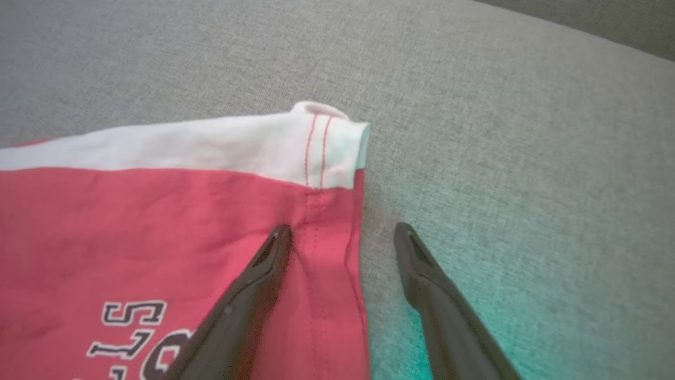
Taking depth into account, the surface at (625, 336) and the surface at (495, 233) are 5.1cm apart.
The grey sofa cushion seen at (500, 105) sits 10.6cm from the camera.
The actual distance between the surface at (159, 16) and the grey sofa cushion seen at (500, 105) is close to 18.8cm.
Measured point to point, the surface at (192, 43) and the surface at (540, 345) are 20.0cm apart.
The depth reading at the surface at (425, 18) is 12.4cm.
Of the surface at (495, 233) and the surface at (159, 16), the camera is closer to the surface at (495, 233).
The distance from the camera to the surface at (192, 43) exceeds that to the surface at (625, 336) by 5.5cm.
